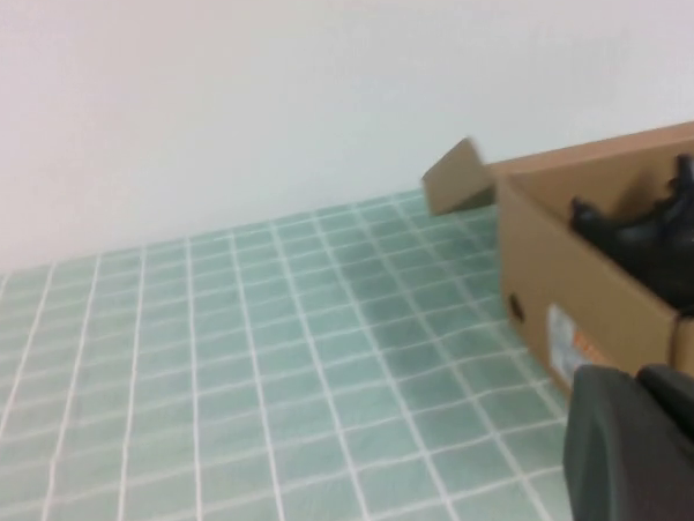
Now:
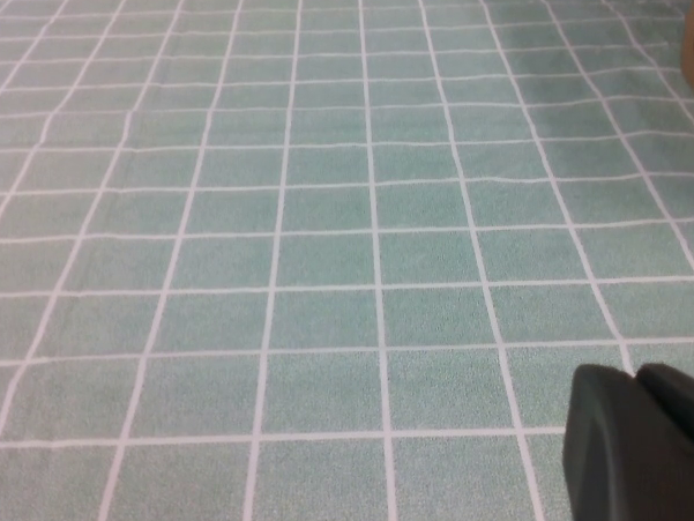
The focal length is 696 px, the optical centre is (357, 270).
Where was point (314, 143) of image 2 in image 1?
[222, 458]
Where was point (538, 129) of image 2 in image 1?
[406, 404]
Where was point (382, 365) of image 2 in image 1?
out of view
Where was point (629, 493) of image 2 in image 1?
on the gripper
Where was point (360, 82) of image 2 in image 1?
[254, 383]
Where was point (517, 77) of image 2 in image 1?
[382, 353]
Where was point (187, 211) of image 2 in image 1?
out of view
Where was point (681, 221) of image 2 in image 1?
[530, 474]
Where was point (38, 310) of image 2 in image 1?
out of view
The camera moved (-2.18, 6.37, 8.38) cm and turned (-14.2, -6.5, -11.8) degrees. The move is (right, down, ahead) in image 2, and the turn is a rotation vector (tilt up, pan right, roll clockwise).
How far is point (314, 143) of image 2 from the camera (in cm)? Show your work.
Match in image 1: (222, 458)
Lens distortion: small
Corrected for the turn = (222, 458) rotated by (14.2, 6.5, 11.8) degrees = (289, 259)
Parallax in y = 259 − 143 = 116 px
Pixels from centre = 259 − 270 = -11 px
Depth = (focal length × move down − pixels from centre × move ahead) ÷ parallax = (696 × 6.37 − (-11) × 8.38) ÷ 116 = (4433.52 − (-92.18)) ÷ 116 = 4525.7 ÷ 116 = 39.0 cm
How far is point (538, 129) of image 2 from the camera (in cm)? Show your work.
Match in image 1: (406, 404)
Lens distortion: small
Corrected for the turn = (406, 404) rotated by (14.2, 6.5, 11.8) degrees = (474, 247)
Parallax in y = 247 − 129 = 118 px
Pixels from centre = 247 − 270 = -23 px
Depth = (focal length × move down − pixels from centre × move ahead) ÷ parallax = (696 × 6.37 − (-23) × 8.38) ÷ 118 = (4433.52 − (-192.74)) ÷ 118 = 4626.26 ÷ 118 = 39.2 cm
